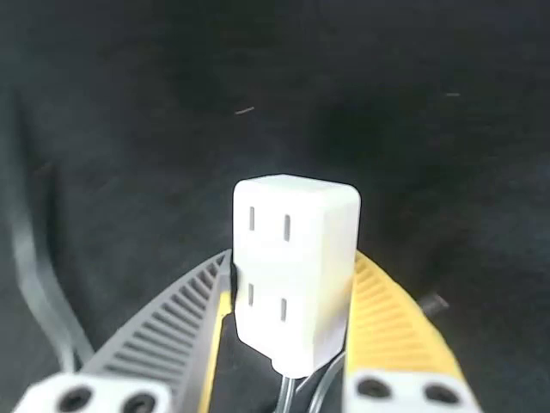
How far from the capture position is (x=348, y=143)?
0.148m

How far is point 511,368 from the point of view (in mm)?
156

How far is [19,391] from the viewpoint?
0.662ft

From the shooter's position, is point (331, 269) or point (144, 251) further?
point (144, 251)

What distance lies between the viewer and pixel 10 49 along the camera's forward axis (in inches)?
6.29

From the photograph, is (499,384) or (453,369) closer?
(453,369)

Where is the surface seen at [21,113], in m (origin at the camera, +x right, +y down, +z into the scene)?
(-0.108, -0.040, 0.166)

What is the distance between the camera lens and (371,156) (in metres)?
0.148

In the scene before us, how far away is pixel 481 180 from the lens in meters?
0.144

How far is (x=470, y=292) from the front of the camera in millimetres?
154

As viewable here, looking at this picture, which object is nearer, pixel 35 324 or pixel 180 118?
pixel 180 118

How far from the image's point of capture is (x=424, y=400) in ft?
0.252

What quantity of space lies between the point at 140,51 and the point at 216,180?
5.8 cm

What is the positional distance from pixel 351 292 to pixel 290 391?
0.257 feet

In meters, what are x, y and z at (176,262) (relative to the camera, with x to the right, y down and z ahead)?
(-0.043, 0.024, 0.170)

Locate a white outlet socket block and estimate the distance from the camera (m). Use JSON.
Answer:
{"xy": [294, 259], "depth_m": 0.115}

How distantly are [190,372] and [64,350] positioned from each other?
136mm

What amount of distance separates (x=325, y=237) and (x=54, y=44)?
136mm
